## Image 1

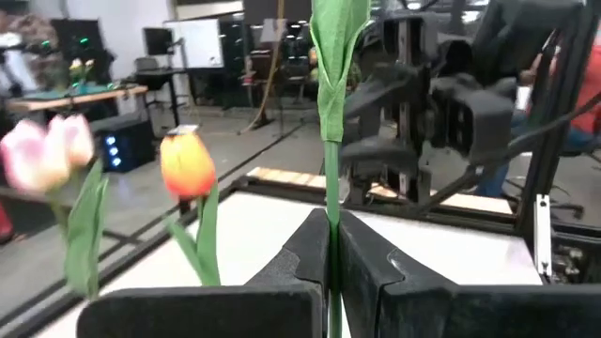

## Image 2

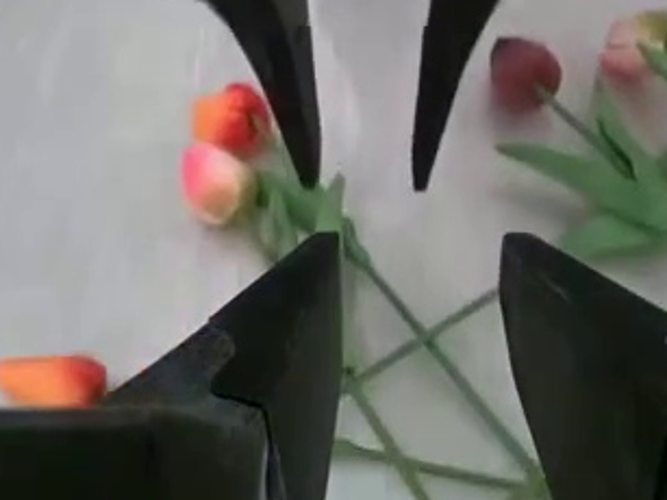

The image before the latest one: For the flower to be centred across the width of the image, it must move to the right.
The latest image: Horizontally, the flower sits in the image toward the left.
